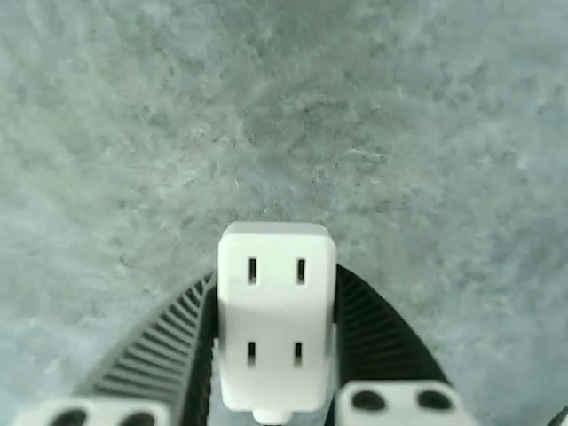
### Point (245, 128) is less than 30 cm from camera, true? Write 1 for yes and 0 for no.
1

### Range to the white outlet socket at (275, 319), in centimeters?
11.1

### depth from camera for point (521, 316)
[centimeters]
20.8

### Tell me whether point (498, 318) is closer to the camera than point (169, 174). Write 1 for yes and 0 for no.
0

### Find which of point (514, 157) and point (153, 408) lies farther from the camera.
point (514, 157)

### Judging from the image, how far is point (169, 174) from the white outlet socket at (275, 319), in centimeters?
9.0

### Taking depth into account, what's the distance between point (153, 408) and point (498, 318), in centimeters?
19.3

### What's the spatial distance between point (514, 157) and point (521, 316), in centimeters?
8.7

